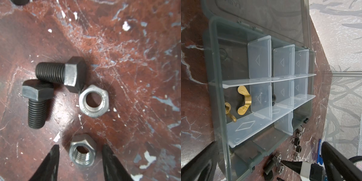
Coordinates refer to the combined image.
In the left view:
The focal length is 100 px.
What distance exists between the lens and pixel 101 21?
86mm

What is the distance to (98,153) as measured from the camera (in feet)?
0.331

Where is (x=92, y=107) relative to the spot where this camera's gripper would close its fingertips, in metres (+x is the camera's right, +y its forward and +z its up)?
(0.013, 0.002, 0.037)

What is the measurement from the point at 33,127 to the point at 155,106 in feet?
0.350

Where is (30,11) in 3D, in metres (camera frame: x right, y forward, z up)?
(-0.055, 0.089, 0.068)

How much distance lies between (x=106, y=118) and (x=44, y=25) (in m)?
0.097

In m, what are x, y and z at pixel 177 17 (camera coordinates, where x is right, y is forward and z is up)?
(0.062, 0.082, 0.050)

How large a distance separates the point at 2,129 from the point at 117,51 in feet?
0.477

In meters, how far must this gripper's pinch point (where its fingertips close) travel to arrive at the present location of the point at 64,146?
0.018

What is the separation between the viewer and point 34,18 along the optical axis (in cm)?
8.9

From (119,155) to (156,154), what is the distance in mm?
32

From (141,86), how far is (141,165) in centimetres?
6.8

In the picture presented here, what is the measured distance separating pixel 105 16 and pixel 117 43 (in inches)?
0.88

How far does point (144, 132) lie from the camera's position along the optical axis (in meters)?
0.095

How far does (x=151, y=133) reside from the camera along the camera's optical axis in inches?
3.71

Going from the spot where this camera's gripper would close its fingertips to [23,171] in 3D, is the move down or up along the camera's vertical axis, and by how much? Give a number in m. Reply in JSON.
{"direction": "down", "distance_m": 0.039}

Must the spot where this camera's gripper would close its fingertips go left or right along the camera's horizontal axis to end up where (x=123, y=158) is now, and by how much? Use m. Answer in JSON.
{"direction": "right", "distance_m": 0.042}

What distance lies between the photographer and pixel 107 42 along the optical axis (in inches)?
3.45

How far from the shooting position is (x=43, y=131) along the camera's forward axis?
103 millimetres

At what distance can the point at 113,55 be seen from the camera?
0.088 meters

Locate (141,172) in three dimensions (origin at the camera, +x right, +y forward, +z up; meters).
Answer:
(0.046, 0.099, -0.071)

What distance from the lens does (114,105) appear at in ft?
0.307
